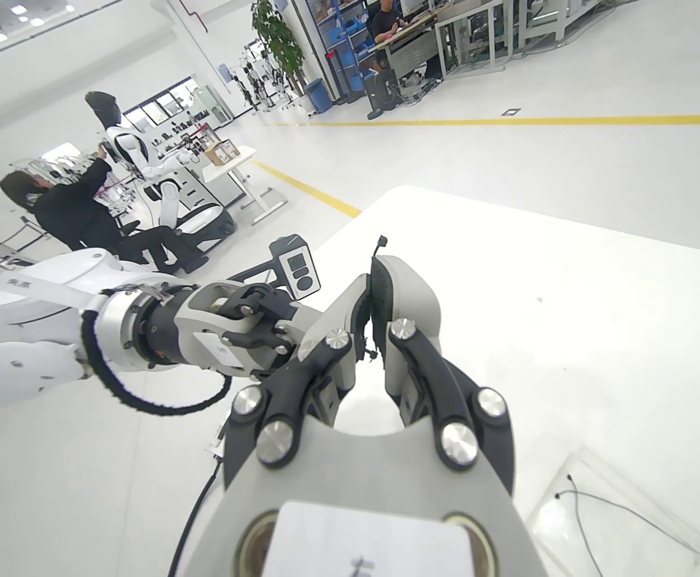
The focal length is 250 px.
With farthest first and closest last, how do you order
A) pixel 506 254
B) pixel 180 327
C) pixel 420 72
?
pixel 420 72
pixel 506 254
pixel 180 327

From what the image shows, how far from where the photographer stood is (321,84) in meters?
4.80

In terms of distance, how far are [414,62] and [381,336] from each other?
4646 mm

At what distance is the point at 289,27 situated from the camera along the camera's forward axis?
4.38 metres

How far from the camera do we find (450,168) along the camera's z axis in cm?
203.0

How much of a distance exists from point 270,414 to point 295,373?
14 millimetres

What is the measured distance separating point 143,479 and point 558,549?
182.5cm

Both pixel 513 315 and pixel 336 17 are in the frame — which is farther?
pixel 336 17

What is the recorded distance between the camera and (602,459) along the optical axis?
248 mm

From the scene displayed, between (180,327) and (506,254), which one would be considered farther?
(506,254)

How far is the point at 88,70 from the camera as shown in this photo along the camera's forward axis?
463.9 centimetres

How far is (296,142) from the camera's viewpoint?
4.49 m

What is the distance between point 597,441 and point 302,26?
6108 mm

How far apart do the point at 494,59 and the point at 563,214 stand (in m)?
2.97

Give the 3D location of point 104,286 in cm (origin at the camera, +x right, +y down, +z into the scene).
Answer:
(-21.3, 1.3, 19.5)

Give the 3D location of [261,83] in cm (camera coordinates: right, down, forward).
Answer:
(-266.0, -451.6, 589.7)

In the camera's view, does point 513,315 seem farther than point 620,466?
Yes

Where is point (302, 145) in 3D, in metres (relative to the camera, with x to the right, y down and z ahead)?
(-1.204, -2.181, 4.241)

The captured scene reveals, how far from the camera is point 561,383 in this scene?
11.81 inches

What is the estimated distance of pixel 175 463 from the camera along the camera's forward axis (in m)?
1.20

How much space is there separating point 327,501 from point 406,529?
0.02 meters

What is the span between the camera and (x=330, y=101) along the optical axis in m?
5.05

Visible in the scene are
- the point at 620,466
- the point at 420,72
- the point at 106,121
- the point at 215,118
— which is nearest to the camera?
the point at 620,466
